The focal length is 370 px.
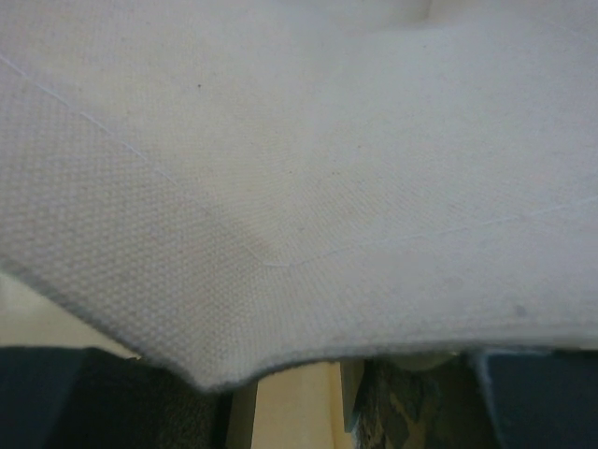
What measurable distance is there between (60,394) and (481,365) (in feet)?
0.12

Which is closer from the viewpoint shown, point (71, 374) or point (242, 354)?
point (71, 374)

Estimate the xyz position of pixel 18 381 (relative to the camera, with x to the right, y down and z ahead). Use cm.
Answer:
(-2.5, 1.3, 3.2)

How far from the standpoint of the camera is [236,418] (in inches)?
2.93

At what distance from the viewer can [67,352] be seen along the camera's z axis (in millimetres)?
34

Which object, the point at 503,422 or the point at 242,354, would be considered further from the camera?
the point at 242,354

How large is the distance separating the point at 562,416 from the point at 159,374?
0.134 ft

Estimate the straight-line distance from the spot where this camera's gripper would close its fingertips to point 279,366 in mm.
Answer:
96

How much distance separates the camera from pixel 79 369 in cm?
3.2

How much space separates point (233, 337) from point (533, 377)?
4.1 cm

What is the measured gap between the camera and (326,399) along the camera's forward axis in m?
0.30

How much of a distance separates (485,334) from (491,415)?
0.02m

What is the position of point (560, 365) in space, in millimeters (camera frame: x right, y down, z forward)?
(23, 12, 32)

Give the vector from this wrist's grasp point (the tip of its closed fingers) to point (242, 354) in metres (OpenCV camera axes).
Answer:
(-0.009, 0.001, -0.093)

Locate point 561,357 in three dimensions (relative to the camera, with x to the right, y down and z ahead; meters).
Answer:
(0.024, 0.012, 0.033)

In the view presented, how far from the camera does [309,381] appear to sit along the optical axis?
0.992ft

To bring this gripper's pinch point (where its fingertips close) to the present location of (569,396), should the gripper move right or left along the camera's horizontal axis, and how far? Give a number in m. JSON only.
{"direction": "right", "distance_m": 0.023}

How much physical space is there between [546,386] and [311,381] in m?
0.29

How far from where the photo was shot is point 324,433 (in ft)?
0.92

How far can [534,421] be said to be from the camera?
3.0cm

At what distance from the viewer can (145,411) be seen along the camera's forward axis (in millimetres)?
41

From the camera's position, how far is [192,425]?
55mm
